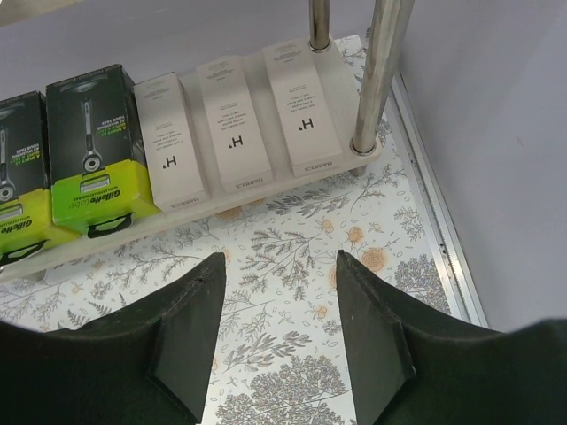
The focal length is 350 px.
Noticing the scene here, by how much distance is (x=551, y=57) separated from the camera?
0.251m

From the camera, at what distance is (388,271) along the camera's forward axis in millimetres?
428

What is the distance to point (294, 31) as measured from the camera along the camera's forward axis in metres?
0.495

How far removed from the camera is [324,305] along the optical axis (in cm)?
42.4

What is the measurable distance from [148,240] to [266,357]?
0.220m

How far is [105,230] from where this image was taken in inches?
14.81

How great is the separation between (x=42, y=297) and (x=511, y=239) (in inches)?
22.50

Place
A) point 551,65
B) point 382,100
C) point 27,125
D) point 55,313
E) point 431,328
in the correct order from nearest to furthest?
point 431,328
point 551,65
point 382,100
point 27,125
point 55,313

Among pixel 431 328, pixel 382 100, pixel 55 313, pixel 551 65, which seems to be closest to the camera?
pixel 431 328

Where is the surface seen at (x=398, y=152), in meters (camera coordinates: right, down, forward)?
(0.157, -0.087, 0.477)

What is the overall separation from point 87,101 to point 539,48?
1.470 ft

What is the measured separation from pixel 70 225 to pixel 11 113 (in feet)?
0.547

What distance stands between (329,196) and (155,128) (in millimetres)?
231

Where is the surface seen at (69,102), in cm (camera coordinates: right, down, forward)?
(-25.3, -13.5, 40.6)

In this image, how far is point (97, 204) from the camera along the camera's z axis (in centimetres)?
36.4

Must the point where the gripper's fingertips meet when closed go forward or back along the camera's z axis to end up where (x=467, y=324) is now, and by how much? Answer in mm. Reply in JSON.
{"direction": "back", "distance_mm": 72}

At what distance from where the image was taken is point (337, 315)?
419mm

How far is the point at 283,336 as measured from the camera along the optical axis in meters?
0.418

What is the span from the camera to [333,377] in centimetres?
39.9

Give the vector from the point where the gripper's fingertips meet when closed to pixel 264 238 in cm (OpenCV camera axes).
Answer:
(-2.4, 1.0, 30.7)

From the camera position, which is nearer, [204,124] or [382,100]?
[382,100]

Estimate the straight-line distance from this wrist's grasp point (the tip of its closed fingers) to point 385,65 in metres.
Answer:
0.201

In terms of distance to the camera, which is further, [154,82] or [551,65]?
[154,82]

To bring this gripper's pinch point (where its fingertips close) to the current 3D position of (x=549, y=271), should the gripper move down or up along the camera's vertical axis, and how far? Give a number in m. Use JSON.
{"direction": "down", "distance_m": 0.029}

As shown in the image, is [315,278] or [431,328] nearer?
[431,328]

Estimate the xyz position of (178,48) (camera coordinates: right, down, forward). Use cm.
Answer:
(-14.6, -23.4, 48.0)

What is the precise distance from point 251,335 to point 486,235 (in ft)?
0.972
